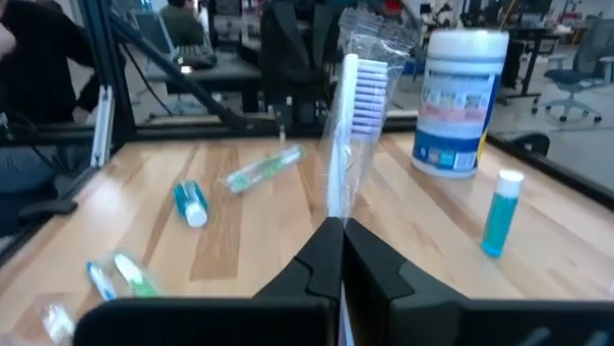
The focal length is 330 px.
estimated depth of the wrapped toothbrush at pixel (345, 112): 4.7 inches
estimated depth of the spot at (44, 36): 42.2 inches
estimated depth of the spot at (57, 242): 14.4 inches
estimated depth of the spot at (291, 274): 2.7 inches
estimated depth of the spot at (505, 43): 18.1 inches
